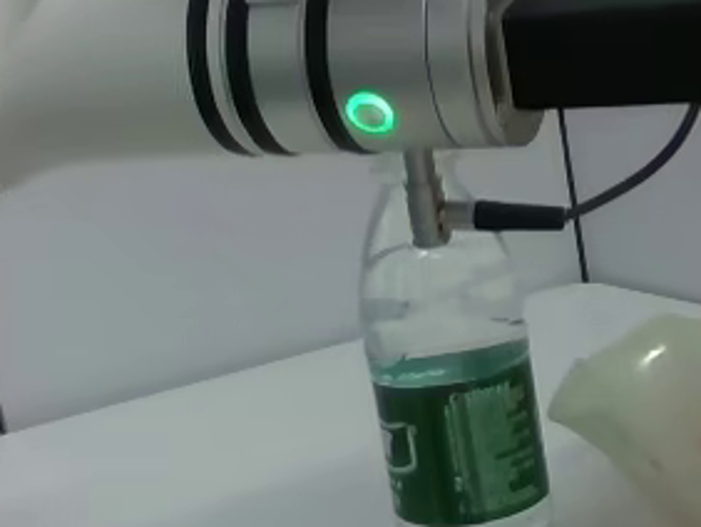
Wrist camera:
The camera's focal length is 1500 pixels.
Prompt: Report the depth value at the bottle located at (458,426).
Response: Maybe 53.1 cm.

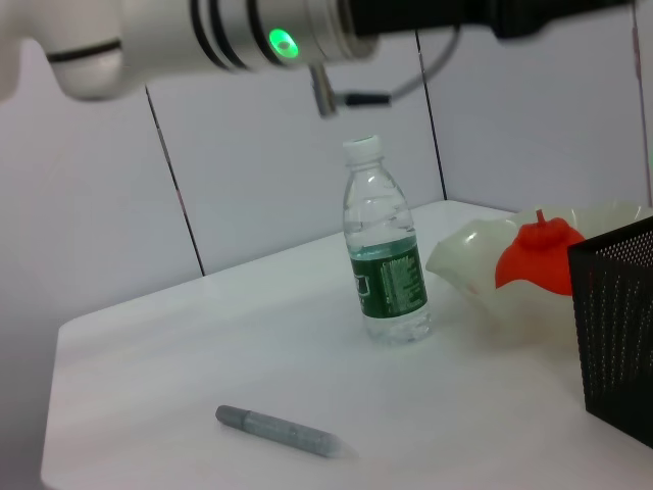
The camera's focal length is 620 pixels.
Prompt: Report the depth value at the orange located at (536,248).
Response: Maybe 52.2 cm.

